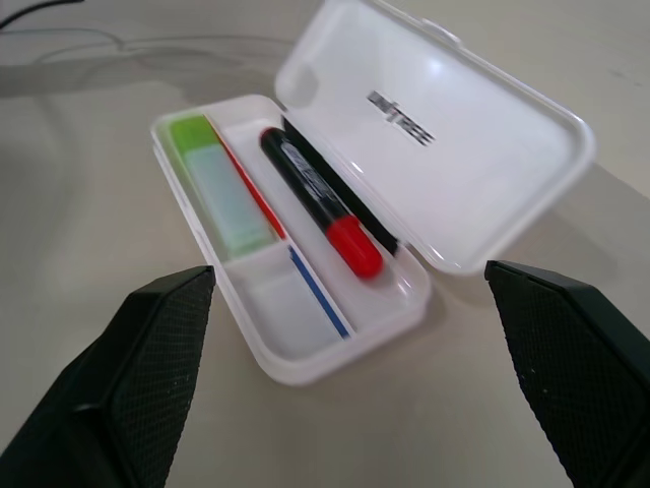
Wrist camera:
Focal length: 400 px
**Question:** Is the gap between the camera and the point at (402,286) smaller than 10 cm? Format: JSON
**Answer:** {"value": false}

**Question:** The point at (529,124) is it farther from camera than the point at (160,291)? Format: JSON
**Answer:** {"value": true}

**Question:** Does the camera see the point at (139,69) from a shorter distance than the point at (523,196)? Format: JSON
**Answer:** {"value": false}

**Question:** Looking at this photo, what's the depth of the point at (490,218) (centimeters)? Format: JSON
**Answer:** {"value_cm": 18.6}

**Question:** Estimate the distance that separates the point at (327,139) and the point at (160,291). Answer in centimeters. Format: JSON
**Answer:** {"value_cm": 20.0}

**Question:** Let me check the distance from the point at (139,69) to the point at (529,124). Answer in centimeters. Format: JSON
**Answer:** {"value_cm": 30.9}

**Question:** The point at (327,139) is how far from the camera (centimeters)? Format: JSON
**Answer:** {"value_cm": 25.7}

